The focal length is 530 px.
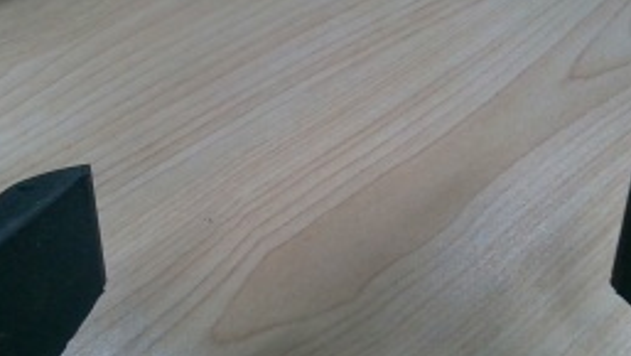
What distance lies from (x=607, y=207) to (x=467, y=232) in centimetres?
3.3

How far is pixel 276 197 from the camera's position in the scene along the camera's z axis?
0.130m

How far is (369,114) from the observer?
145 millimetres

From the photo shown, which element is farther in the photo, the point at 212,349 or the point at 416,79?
the point at 416,79

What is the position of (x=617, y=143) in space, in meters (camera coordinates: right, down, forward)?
(0.075, -0.009, 0.133)

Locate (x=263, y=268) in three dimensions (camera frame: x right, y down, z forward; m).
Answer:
(-0.012, 0.020, 0.119)

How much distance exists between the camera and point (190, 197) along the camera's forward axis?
132 mm

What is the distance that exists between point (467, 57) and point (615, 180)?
0.053 m

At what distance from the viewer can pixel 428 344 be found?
0.349ft

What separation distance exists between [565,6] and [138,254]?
5.78 inches

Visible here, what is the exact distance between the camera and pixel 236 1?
0.182 meters

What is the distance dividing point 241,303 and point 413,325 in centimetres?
3.6

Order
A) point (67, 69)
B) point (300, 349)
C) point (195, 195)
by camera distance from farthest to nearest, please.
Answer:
point (67, 69) > point (195, 195) > point (300, 349)

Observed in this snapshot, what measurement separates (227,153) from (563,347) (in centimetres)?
8.8

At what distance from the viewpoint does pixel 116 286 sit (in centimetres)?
11.9

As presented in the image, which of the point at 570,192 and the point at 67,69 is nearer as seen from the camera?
the point at 570,192

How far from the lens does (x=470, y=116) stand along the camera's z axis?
14.2 cm

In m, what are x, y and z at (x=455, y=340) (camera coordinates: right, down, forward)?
(0.027, 0.032, 0.107)

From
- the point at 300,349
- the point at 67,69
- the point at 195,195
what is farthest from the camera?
the point at 67,69

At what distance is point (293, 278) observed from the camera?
117 mm

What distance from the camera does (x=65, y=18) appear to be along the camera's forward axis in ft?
0.601

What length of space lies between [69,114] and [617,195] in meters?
0.146

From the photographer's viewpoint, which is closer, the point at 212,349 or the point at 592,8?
the point at 212,349
